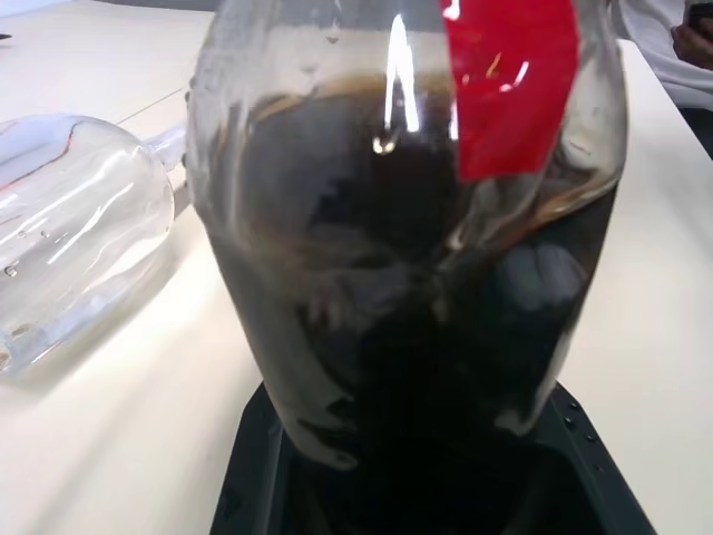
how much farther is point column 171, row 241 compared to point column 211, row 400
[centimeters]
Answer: Point column 171, row 241 is more remote from the camera than point column 211, row 400 by 6.3 centimeters.
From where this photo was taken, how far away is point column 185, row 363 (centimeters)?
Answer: From the viewpoint of this photo, point column 185, row 363 is 14.9 centimeters away.
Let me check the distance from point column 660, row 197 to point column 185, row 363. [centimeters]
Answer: In the real scene, point column 660, row 197 and point column 185, row 363 are separated by 23.9 centimeters, point to point.
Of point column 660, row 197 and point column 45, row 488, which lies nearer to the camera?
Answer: Between point column 660, row 197 and point column 45, row 488, the lens is nearest to point column 45, row 488.
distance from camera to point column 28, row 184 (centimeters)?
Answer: In this image, the depth of point column 28, row 184 is roughly 13.9 centimeters.
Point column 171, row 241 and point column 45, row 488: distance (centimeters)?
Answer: The vector from point column 171, row 241 to point column 45, row 488 has a length of 11.2 centimeters.
